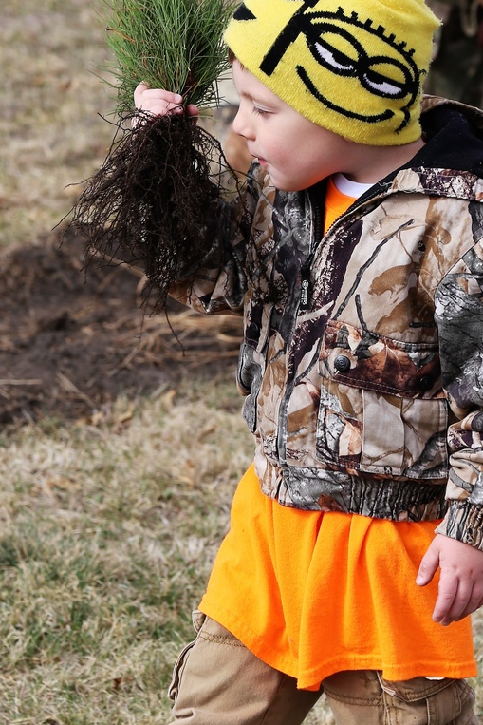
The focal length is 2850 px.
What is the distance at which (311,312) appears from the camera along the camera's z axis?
4.65m

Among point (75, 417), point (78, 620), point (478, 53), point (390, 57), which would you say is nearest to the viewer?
point (390, 57)

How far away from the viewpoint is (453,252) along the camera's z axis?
4.35m

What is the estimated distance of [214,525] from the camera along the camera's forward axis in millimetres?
7986

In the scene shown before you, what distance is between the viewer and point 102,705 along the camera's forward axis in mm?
6567

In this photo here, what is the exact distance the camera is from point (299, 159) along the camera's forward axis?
4465 mm

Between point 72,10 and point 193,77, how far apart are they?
12.2 metres

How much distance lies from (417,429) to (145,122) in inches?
26.4

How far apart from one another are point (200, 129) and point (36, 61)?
10775 mm

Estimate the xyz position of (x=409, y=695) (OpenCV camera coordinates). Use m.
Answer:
(0.28, 0.55, 4.68)

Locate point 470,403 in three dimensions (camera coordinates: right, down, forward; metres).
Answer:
(0.35, 0.06, 4.40)

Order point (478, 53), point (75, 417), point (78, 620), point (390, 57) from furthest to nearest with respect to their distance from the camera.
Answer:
1. point (478, 53)
2. point (75, 417)
3. point (78, 620)
4. point (390, 57)

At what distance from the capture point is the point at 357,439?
456cm

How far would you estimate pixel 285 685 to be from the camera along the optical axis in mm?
4990

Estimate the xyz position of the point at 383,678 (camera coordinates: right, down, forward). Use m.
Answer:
(0.23, 0.52, 4.66)

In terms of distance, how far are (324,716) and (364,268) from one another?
2336mm

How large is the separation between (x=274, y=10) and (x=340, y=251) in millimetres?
422

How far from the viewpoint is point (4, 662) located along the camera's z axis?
685 cm

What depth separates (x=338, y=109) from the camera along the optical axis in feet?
14.3

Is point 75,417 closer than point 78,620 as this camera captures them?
No

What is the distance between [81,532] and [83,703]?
1373 mm

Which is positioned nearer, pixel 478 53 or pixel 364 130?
pixel 364 130

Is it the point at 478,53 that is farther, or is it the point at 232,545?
the point at 478,53
